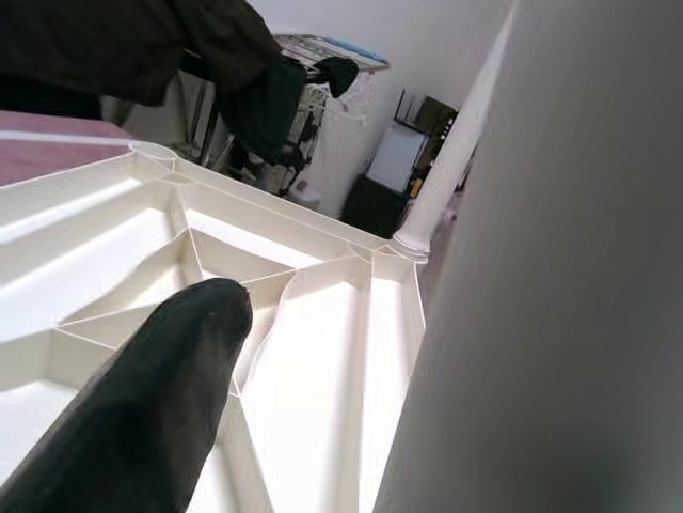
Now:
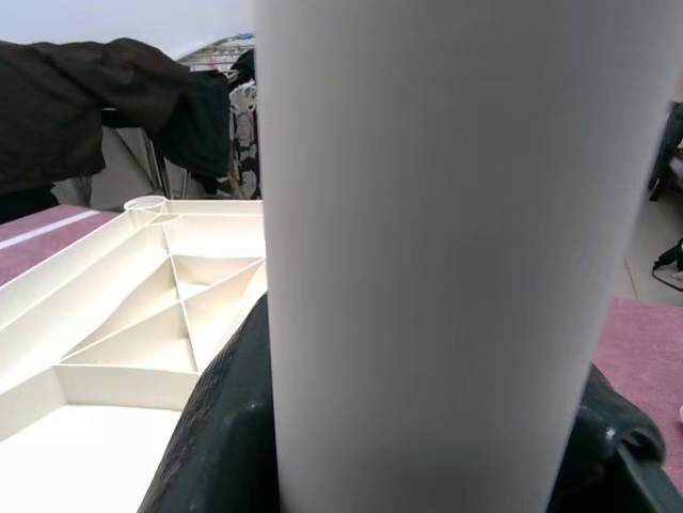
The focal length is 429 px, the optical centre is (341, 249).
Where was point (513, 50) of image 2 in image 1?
out of view
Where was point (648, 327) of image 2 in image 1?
out of view
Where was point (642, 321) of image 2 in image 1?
out of view
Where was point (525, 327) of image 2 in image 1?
out of view
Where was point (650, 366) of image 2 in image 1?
out of view
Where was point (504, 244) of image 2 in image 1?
out of view
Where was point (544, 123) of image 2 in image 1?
out of view
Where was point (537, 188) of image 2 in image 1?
out of view
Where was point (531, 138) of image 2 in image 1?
out of view
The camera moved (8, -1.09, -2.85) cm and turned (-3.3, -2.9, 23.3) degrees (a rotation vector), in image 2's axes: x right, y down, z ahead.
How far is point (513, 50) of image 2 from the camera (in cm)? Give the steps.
Match in image 1: out of view, so can't triangulate
Depth by eye ≈ 3.9 cm
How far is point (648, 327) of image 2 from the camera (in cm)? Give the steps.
Match in image 1: out of view, so can't triangulate
Depth by eye ≈ 36.0 cm
